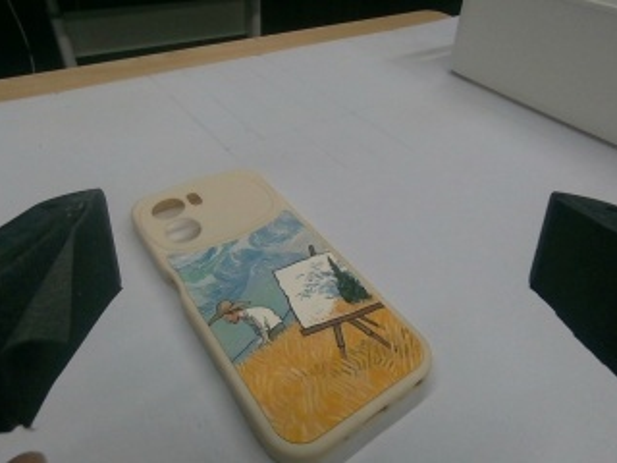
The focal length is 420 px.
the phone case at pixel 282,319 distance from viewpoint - 234mm.
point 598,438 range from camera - 205mm.
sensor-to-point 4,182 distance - 295mm.
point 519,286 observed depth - 286mm.
